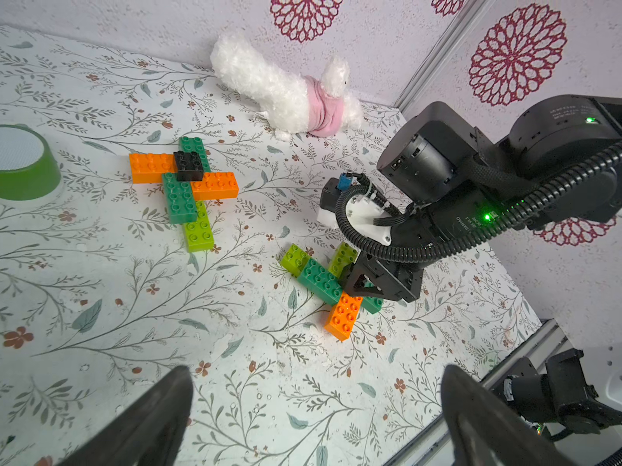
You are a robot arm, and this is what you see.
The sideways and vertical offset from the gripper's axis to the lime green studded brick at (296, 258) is 0.04 meters left and 0.12 meters down.
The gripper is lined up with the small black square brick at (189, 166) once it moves 0.17 meters left and 0.00 meters up.
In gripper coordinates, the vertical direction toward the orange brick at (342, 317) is down.
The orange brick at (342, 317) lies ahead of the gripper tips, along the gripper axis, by 0.20 meters.
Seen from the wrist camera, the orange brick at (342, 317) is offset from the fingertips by 0.03 meters right.
